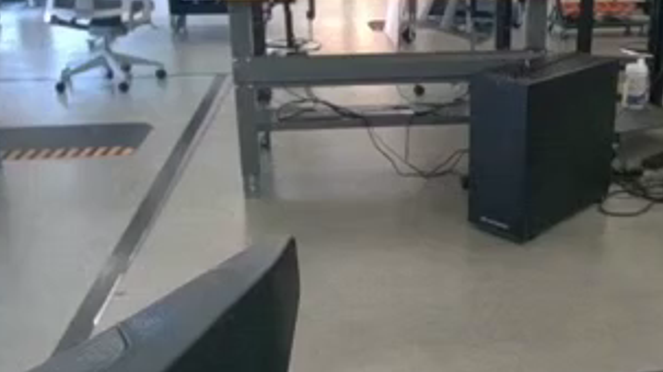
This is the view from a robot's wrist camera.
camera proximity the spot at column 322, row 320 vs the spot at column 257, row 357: the spot at column 257, row 357
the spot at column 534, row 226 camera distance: 213 centimetres
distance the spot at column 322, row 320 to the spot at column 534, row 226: 74 centimetres
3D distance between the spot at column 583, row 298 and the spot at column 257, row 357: 188 centimetres
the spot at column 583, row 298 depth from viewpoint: 182 centimetres
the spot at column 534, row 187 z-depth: 207 centimetres
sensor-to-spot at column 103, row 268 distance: 211 centimetres
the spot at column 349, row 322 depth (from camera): 182 centimetres
